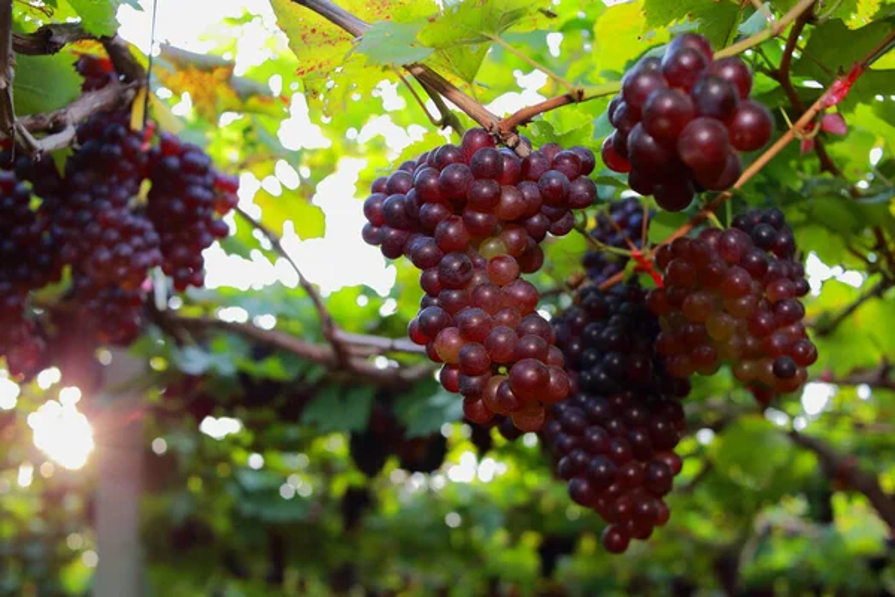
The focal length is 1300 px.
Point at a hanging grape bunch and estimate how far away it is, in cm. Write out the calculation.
Location: (616, 409)
Endpoints: (619, 203), (625, 547)
Span in the image = sqrt((625 - 619)^2 + (547 - 203)^2) = 344 px
True span: about 23.2 cm
Distance from the camera = focal length * true span / span in the image = 1300 * 23.2 / 344 = 87.7 cm
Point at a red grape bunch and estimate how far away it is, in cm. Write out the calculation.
Location: (482, 263)
Endpoints: (467, 132), (500, 412)
Span in the image = sqrt((500 - 467)^2 + (412 - 132)^2) = 282 px
True span: about 14.5 cm
Distance from the camera = focal length * true span / span in the image = 1300 * 14.5 / 282 = 66.8 cm
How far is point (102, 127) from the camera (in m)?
0.940
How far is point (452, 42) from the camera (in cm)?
69.0
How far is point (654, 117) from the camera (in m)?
0.588
